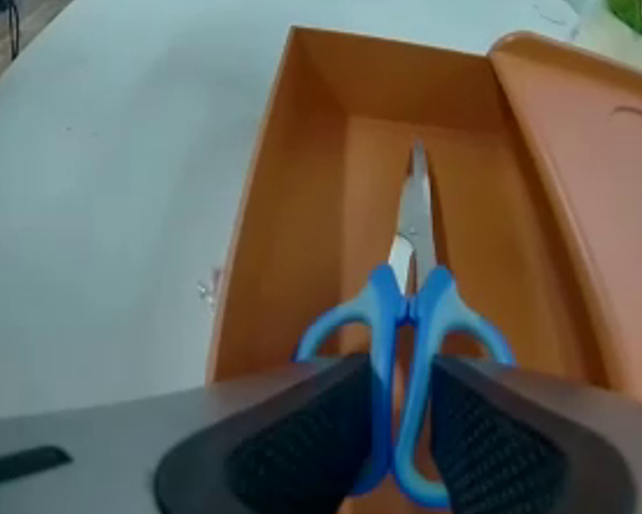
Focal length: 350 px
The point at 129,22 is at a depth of 243 mm.
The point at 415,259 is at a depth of 127 mm.
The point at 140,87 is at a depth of 210 mm.
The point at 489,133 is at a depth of 207 mm.
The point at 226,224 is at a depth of 173 mm.
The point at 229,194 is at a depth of 180 mm.
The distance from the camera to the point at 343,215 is 179 mm.
